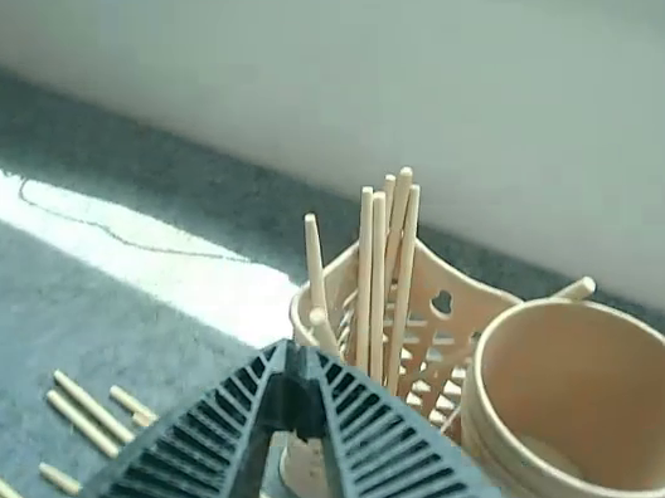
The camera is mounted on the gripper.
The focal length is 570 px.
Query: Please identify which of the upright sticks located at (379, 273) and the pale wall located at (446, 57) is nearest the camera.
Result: upright sticks
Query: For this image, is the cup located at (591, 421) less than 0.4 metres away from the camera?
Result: Yes.
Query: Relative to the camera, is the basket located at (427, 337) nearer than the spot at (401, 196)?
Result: No.
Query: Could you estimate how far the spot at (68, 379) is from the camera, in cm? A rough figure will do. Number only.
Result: 35
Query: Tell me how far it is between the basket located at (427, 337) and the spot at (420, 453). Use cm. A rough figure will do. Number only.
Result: 19
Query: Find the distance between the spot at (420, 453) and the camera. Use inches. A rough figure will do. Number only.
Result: 4
